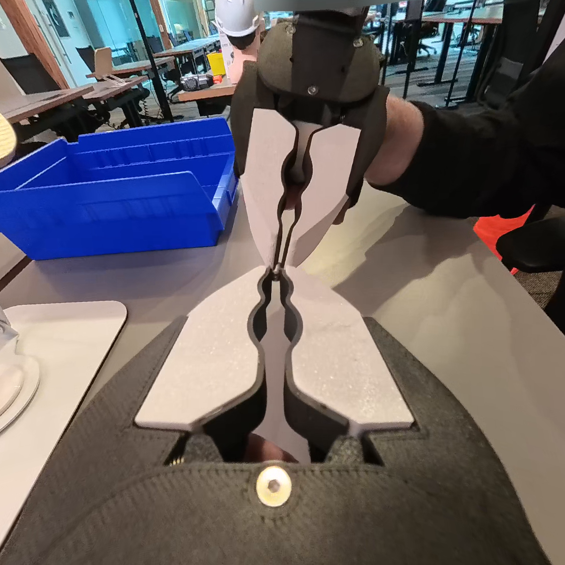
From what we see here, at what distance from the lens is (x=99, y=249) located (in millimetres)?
368

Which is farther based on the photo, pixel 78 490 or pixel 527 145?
pixel 527 145

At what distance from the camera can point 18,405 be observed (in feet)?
0.710

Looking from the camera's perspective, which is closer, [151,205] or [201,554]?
[201,554]

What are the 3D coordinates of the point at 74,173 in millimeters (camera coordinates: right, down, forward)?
(-358, -185, 477)

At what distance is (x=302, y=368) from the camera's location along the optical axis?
7.5 centimetres

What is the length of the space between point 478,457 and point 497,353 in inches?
8.17

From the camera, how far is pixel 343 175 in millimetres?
160

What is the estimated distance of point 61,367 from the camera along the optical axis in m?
0.244

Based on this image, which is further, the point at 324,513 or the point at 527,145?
the point at 527,145

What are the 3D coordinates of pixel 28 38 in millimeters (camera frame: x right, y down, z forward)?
(-2706, -2585, 2996)

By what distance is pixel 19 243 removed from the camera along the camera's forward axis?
360 millimetres

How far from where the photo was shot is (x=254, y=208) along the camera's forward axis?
6.13 inches

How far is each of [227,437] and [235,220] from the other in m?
0.369

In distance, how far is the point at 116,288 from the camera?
32.5 centimetres

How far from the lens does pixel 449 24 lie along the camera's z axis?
12.255 feet

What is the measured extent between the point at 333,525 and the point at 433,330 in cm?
23.1

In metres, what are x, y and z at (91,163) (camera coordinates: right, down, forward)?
(-0.328, -0.204, 0.478)

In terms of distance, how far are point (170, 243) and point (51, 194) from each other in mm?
130

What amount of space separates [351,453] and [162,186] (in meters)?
0.313

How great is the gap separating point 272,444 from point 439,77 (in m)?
5.066
